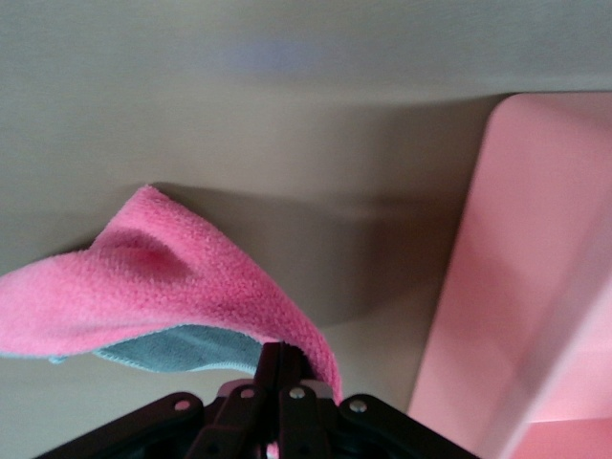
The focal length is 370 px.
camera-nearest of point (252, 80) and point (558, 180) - Point (558, 180).
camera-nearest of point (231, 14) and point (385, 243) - Point (231, 14).
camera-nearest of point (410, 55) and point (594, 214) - Point (594, 214).
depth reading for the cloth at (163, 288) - 166 mm.
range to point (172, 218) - 179 mm.
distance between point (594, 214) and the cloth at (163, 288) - 166 mm.
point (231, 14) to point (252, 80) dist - 27 mm.
